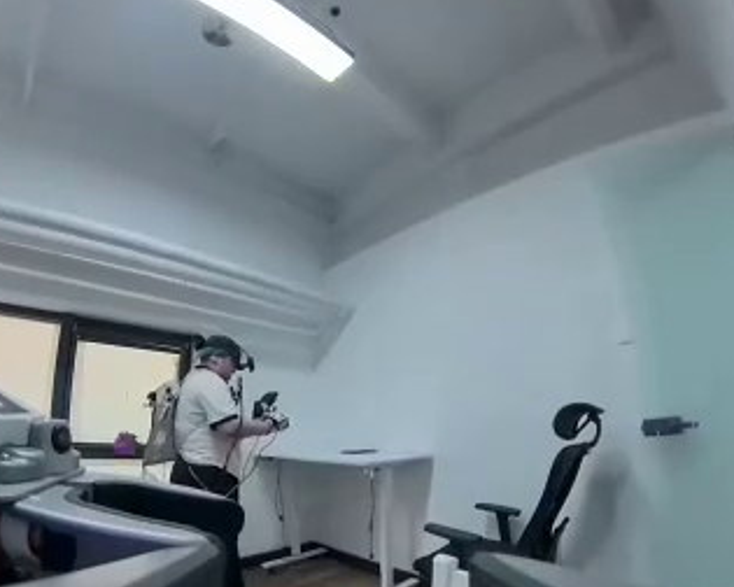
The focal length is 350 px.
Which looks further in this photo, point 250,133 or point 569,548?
point 250,133

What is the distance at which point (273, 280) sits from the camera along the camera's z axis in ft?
7.940

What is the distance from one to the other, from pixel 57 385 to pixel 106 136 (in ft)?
5.872

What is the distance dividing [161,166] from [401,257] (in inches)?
76.37

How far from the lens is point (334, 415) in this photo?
2719 millimetres

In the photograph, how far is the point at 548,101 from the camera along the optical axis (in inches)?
86.01

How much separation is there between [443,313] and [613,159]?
1345 mm

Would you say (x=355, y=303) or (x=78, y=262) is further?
(x=355, y=303)

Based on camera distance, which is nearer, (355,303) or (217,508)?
(217,508)

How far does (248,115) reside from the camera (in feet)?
8.633

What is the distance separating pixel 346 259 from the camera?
3.190 m

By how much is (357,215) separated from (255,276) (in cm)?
130.2

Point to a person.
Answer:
(210,411)

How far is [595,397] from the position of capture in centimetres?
148.1

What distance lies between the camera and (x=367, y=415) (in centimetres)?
248.5

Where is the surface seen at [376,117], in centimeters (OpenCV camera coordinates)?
(8.0, -140.4, 278.2)

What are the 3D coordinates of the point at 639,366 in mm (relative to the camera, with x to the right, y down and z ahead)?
(1260, 273, 1377)

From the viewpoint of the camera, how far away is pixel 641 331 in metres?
1.417
